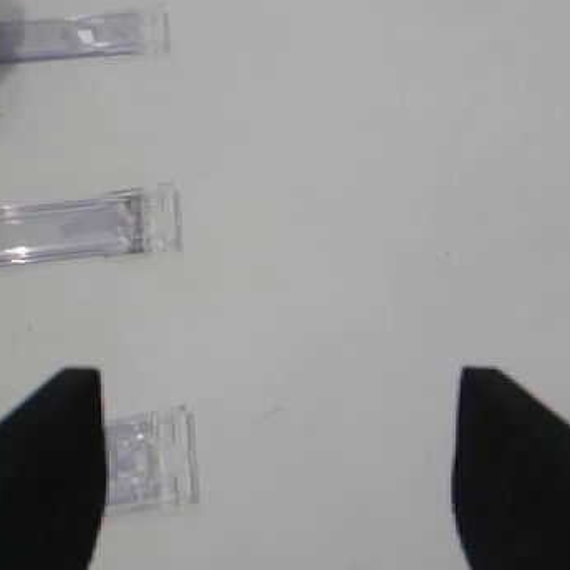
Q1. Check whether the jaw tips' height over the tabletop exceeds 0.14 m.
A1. Yes

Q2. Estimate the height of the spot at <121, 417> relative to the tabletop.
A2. About 0.00 m

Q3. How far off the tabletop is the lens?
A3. About 0.32 m

